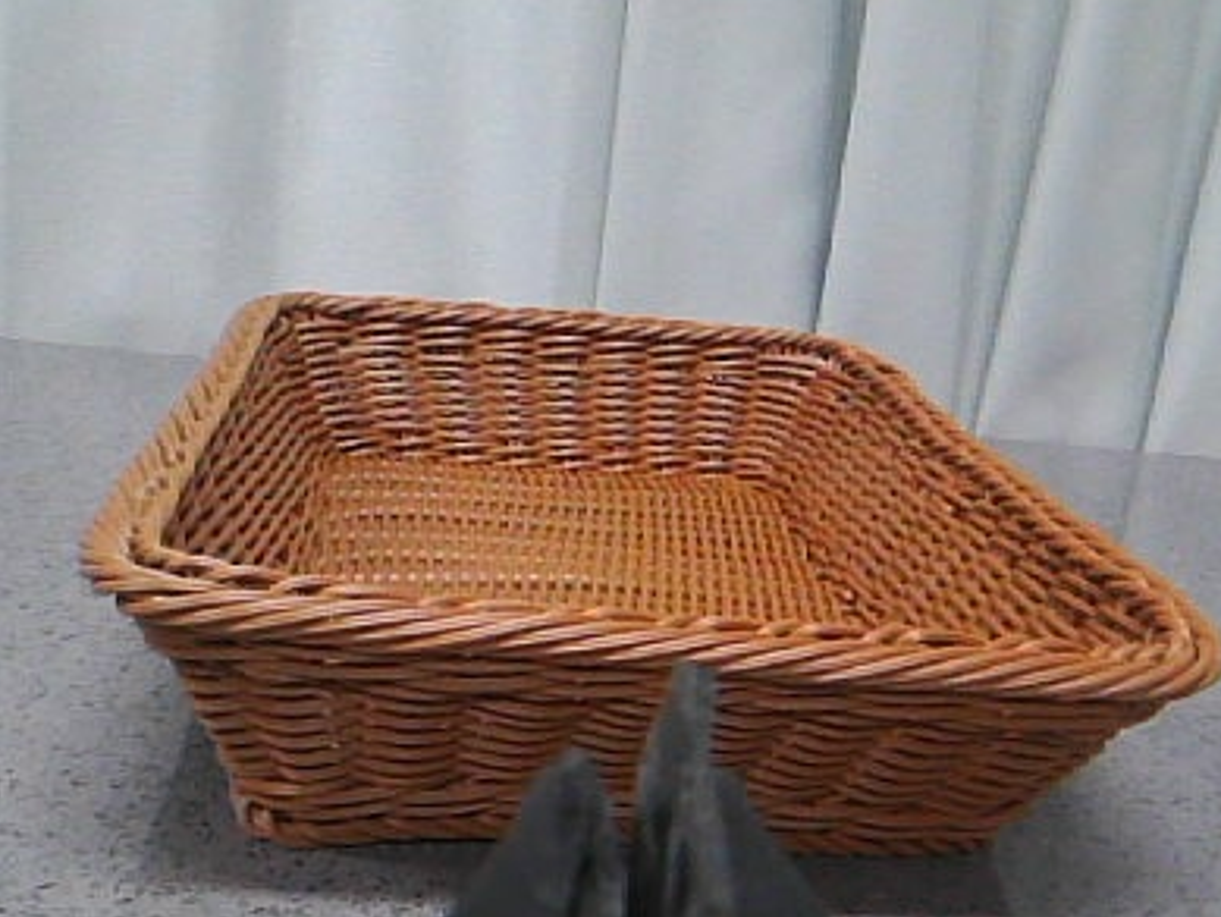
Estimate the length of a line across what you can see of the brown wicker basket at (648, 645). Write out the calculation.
Actual span ~ 24.1 cm
Edges: (82, 566), (1168, 583)
Span in pixels = sqrt((1168 - 82)**2 + (583 - 566)**2) = 1086 px
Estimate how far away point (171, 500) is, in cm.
33.5
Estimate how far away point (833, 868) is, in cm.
34.9
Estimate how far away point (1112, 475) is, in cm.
76.9
